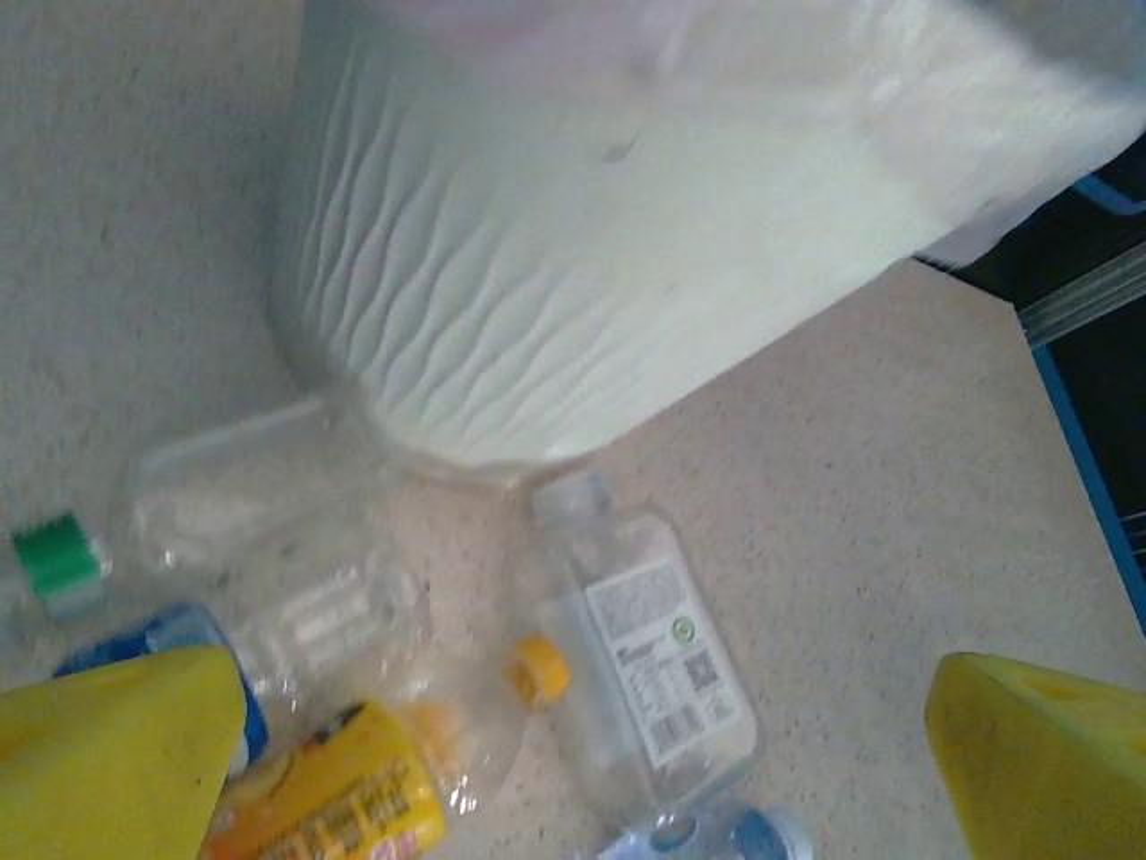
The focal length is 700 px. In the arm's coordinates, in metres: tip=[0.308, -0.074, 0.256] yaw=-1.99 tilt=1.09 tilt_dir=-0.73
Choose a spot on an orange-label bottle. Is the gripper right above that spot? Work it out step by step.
Orange-label bottle: pixel (351, 796)
Spot straight below the gripper: (300, 771)
Error right in the image ≈ 0.017 m
Error up in the image ≈ -0.008 m
Image right, in the arm's axes = (cos(yaw), sin(yaw)) = (cos(-1.99), sin(-1.99)) = (-0.407, -0.913)
Image up, in the arm's axes = (-sin(yaw), cos(yaw)) = (0.913, -0.407)
Move = error right * image right + error up * image up = 0.017 * (-0.407, -0.913) + (-0.008) * (0.913, -0.407) = (-0.014, -0.012) m
New position = tip + move = (0.308, -0.074) + (-0.014, -0.012) = (0.294, -0.086) m
Distance to move = sqrt((-0.014)^2 + (-0.012)^2) = 0.018 m
Lined up (within 0.02 m)? 0.018 < 0.02, so yes
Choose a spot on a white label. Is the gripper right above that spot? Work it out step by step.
White label: pixel (670, 662)
Spot straight below the gripper: (300, 771)
Error right in the image ≈ 0.160 m
Error up in the image ≈ 0.055 m
Image right, in the arm's axes = (cos(yaw), sin(yaw)) = (cos(-1.99), sin(-1.99)) = (-0.407, -0.913)
Image up, in the arm's axes = (-sin(yaw), cos(yaw)) = (0.913, -0.407)
Move = error right * image right + error up * image up = 0.160 * (-0.407, -0.913) + 0.055 * (0.913, -0.407) = (-0.015, -0.168) m
New position = tip + move = (0.308, -0.074) + (-0.015, -0.168) = (0.293, -0.242) m
Distance to move = sqrt((-0.015)^2 + (-0.168)^2) = 0.169 m
Lined up (within 0.02 m)? 0.169 >= 0.02, so no
